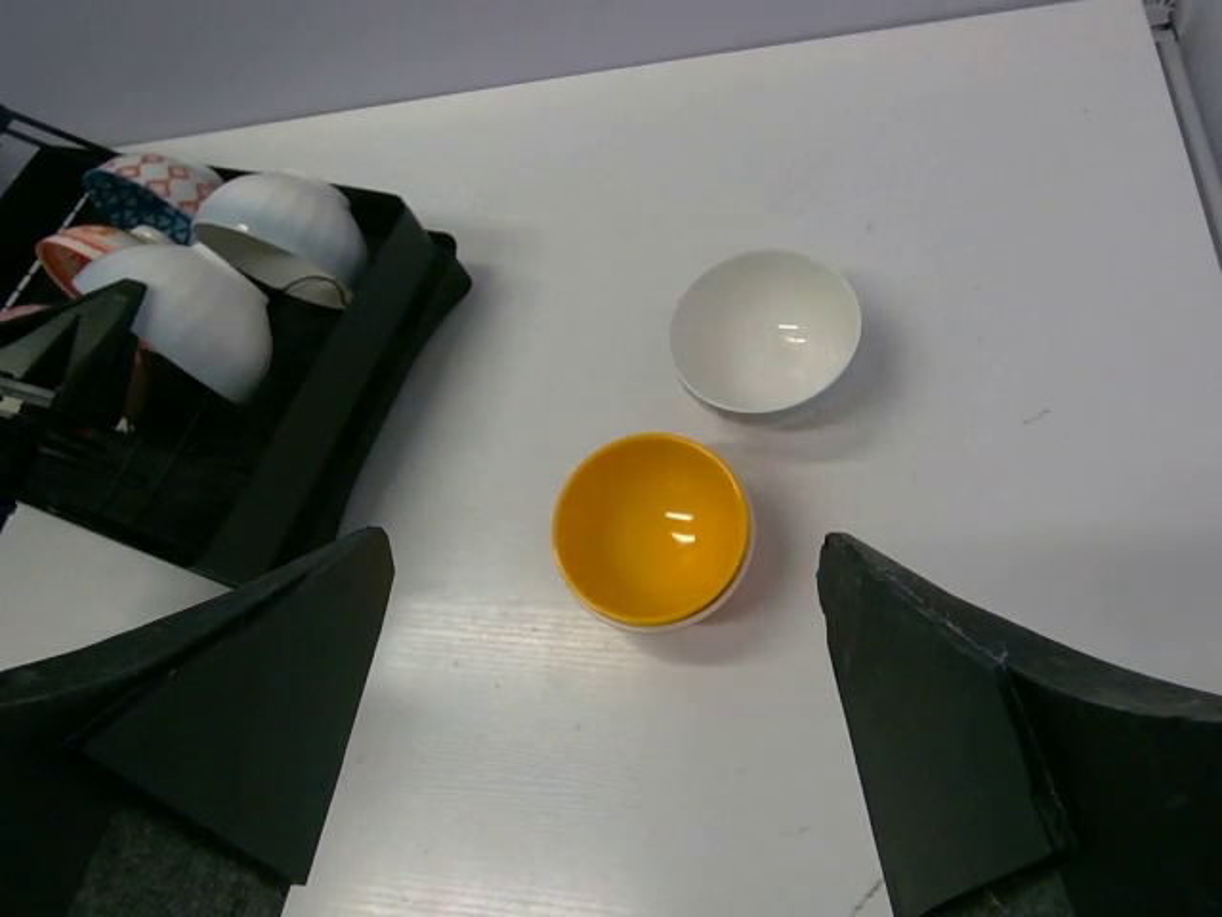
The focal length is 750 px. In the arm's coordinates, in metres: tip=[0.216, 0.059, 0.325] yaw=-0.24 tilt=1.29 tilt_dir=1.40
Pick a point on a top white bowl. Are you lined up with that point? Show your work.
Top white bowl: at (766, 329)
Where the gripper would land if lowered straight down: (754, 701)
Gap right in the image ≈ 0.024 m
Gap up in the image ≈ 0.246 m
Image right, in the arm's axes = (cos(yaw), sin(yaw)) = (cos(-0.24), sin(-0.24)) = (0.971, -0.238)
Image up, in the arm's axes = (-sin(yaw), cos(yaw)) = (0.238, 0.971)
Move = gap right × image right + gap up × image up = 0.024 × (0.971, -0.238) + 0.246 × (0.238, 0.971) = (0.082, 0.233) m
Goal = tip + move = (0.216, 0.059) + (0.082, 0.233) = (0.298, 0.292) m
Distance to move = √(0.082² + 0.233²) = 0.247 m
Lined up (within 0.02 m)? 0.247 ≥ 0.02, so no
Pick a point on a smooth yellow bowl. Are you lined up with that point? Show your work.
Smooth yellow bowl: at (652, 524)
Where the gripper would land if lowered straight down: (754, 701)
Gap right in the image ≈ -0.054 m
Gap up in the image ≈ 0.102 m
Image right, in the arm's axes = (cos(yaw), sin(yaw)) = (cos(-0.24), sin(-0.24)) = (0.971, -0.238)
Image up, in the arm's axes = (-sin(yaw), cos(yaw)) = (0.238, 0.971)
Move = gap right × image right + gap up × image up = -0.054 × (0.971, -0.238) + 0.102 × (0.238, 0.971) = (-0.028, 0.112) m
Goal = tip + move = (0.216, 0.059) + (-0.028, 0.112) = (0.188, 0.171) m
Distance to move = √((-0.028)² + 0.112²) = 0.115 m
Lined up (within 0.02 m)? 0.115 ≥ 0.02, so no
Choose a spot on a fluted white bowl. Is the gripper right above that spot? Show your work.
Fluted white bowl: at (281, 228)
Where the gripper would land if lowered straight down: (754, 701)
Gap right in the image ≈ -0.271 m
Gap up in the image ≈ 0.282 m
Image right, in the arm's axes = (cos(yaw), sin(yaw)) = (cos(-0.24), sin(-0.24)) = (0.971, -0.238)
Image up, in the arm's axes = (-sin(yaw), cos(yaw)) = (0.238, 0.971)
Move = gap right × image right + gap up × image up = -0.271 × (0.971, -0.238) + 0.282 × (0.238, 0.971) = (-0.196, 0.338) m
Goal = tip + move = (0.216, 0.059) + (-0.196, 0.338) = (0.020, 0.397) m
Distance to move = √((-0.196)² + 0.338²) = 0.391 m
Lined up (within 0.02 m)? 0.391 ≥ 0.02, so no
